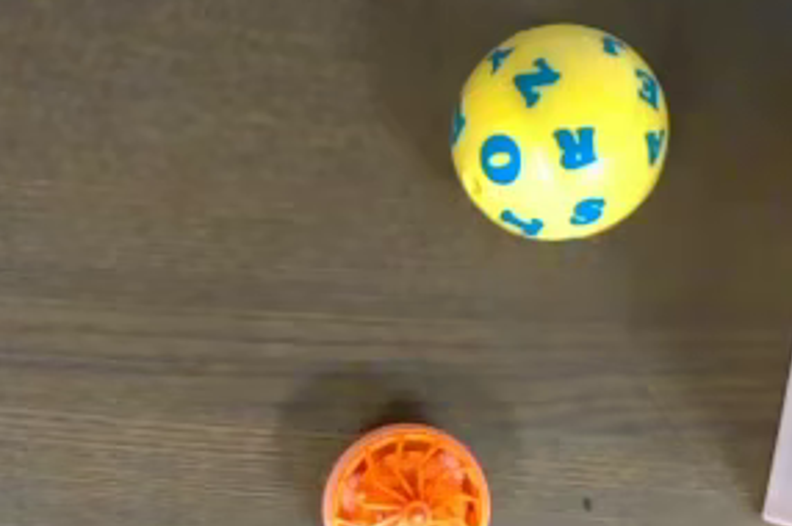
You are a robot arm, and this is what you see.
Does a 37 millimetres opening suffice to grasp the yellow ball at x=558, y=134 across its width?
nope

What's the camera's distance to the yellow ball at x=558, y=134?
approximately 9.9 inches

